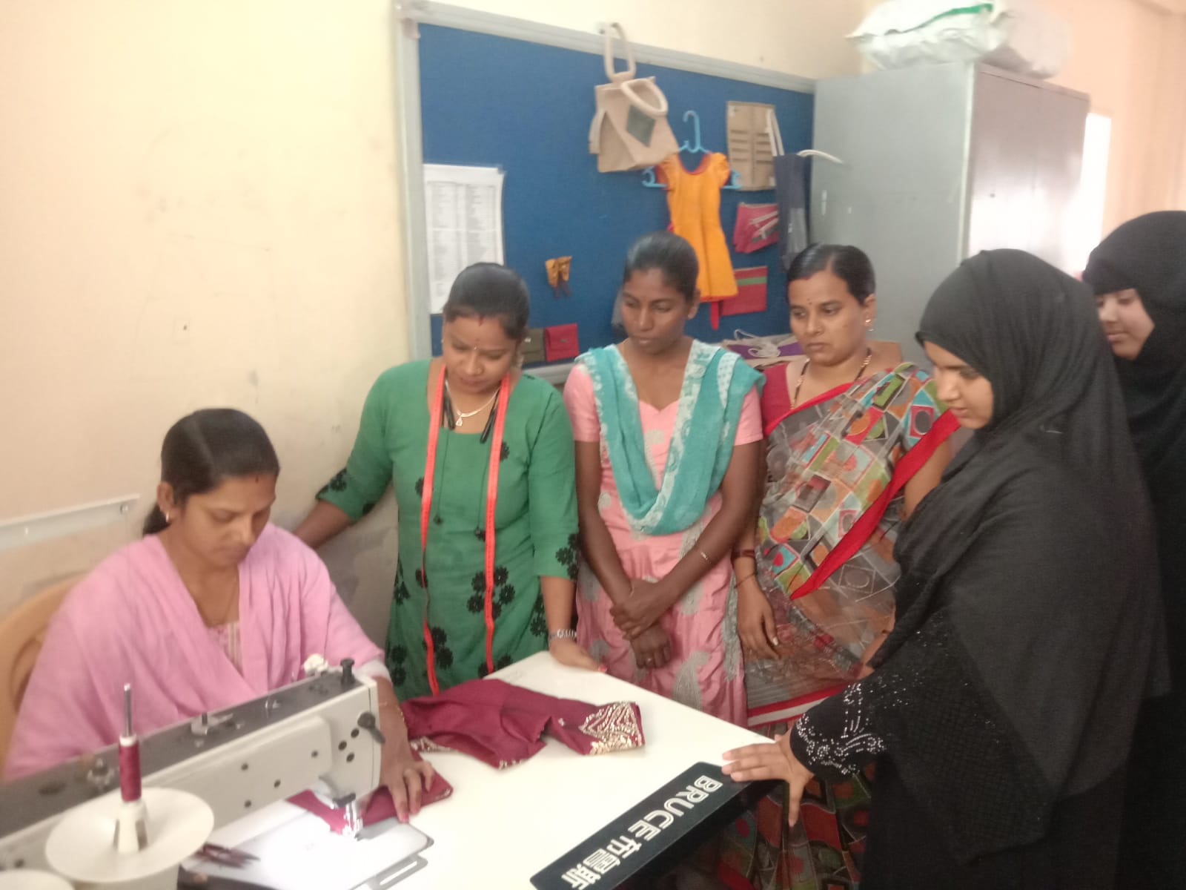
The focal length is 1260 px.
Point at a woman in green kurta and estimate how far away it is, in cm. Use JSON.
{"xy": [464, 495], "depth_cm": 230.7}
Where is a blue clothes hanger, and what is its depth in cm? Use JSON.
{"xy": [691, 150], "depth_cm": 311.0}
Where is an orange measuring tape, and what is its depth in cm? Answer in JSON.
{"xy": [489, 515], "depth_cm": 230.5}
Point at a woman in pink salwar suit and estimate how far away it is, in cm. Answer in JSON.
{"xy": [197, 612], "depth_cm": 188.5}
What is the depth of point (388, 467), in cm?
238.7
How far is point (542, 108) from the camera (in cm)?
269.7
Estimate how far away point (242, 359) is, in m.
2.270
